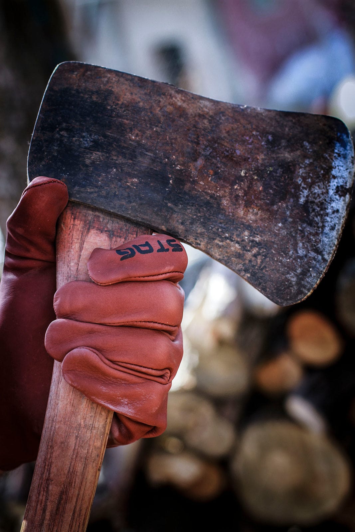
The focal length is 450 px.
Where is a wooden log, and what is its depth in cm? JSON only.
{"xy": [289, 474], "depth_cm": 61.1}
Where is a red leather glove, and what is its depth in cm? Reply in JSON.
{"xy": [123, 332], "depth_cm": 25.2}
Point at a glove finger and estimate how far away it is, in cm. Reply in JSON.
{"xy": [118, 348], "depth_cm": 24.8}
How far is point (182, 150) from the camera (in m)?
0.282
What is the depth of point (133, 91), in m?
0.285
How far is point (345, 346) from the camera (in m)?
0.666
